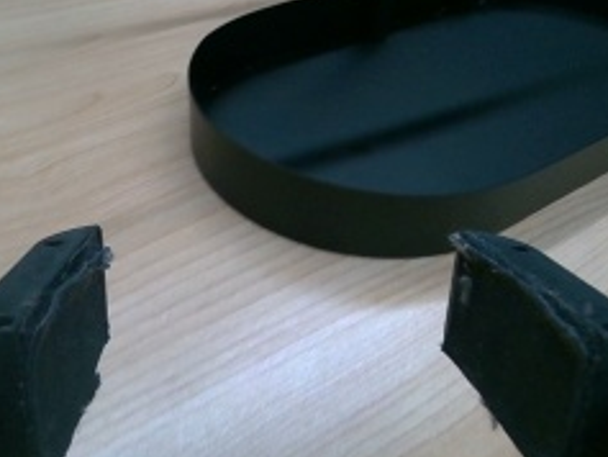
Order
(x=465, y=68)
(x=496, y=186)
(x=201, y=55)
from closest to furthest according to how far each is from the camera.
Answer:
(x=496, y=186) < (x=201, y=55) < (x=465, y=68)

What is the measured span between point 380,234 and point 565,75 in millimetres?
183

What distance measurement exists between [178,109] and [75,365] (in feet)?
0.65

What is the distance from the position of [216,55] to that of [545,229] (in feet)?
0.52

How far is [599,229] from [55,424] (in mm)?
216

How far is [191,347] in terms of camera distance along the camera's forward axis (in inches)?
6.62

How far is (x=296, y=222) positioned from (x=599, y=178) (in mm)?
139

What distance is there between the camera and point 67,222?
0.656ft

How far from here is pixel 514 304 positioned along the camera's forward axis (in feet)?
0.29

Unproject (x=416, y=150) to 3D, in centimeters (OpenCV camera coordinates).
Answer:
(4.8, -3.4, 25.5)

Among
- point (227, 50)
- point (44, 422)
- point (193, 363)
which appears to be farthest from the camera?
point (227, 50)

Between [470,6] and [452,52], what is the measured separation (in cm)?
6.9

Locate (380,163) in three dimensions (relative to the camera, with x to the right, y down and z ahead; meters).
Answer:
(0.032, -0.028, 0.245)

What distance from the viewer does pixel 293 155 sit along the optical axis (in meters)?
0.24

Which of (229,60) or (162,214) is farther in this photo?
(229,60)

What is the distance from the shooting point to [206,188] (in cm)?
22.2

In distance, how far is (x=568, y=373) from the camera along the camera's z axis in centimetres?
7.7

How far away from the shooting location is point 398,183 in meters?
0.24

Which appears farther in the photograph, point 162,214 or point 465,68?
point 465,68

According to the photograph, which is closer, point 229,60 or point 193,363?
point 193,363

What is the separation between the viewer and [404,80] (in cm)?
29.6

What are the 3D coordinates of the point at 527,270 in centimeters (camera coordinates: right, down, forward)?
(3.3, 0.6, 9.0)

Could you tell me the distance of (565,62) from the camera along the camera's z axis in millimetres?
328
